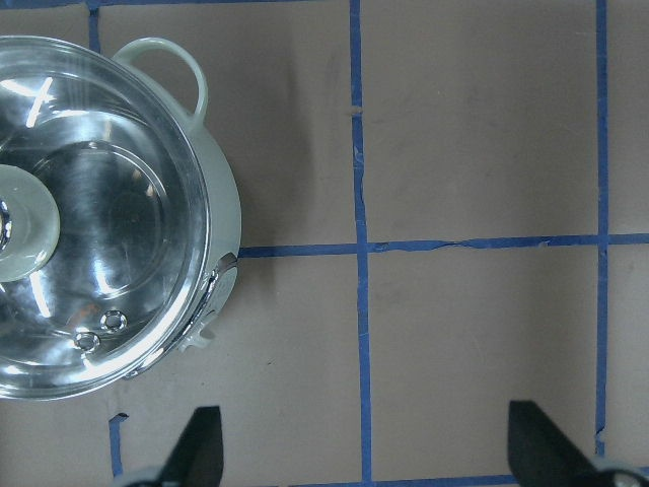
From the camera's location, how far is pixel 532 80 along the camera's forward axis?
1.469 ft

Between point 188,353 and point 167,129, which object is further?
point 188,353

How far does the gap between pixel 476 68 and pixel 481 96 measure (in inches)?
1.06

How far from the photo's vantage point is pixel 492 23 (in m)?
0.44

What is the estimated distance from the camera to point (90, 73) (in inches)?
12.51

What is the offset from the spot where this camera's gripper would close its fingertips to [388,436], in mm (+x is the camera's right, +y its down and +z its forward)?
(50, 133, 306)

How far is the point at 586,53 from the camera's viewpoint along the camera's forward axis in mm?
447

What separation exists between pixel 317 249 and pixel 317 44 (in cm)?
19.2

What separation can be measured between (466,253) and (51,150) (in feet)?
1.26

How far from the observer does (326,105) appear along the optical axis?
0.45m

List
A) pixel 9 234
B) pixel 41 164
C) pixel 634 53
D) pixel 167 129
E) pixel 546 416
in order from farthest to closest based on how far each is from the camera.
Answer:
pixel 634 53 → pixel 41 164 → pixel 167 129 → pixel 9 234 → pixel 546 416

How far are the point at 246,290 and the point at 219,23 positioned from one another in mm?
251

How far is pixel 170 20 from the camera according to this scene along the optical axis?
43.7 cm

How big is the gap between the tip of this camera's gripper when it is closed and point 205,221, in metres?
0.20

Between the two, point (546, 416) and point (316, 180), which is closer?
point (546, 416)

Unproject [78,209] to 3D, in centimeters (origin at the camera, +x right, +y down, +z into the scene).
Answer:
(-21.3, -2.9, 40.5)

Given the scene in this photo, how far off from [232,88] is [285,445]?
34.8cm

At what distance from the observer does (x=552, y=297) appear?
461mm

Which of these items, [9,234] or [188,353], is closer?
[9,234]

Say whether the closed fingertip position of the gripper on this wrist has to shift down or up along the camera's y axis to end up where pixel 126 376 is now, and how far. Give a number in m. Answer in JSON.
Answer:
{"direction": "down", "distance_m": 0.035}

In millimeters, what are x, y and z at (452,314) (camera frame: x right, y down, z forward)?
(123, 69, 459)

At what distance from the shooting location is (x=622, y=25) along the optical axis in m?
0.45

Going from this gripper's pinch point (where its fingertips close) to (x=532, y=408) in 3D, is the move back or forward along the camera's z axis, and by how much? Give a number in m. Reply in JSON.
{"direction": "back", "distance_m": 0.023}

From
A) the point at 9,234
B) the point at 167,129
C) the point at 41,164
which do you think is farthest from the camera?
the point at 41,164

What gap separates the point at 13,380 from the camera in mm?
322

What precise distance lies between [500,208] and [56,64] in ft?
1.27

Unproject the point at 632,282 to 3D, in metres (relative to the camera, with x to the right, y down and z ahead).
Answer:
(0.299, 0.038, 0.460)
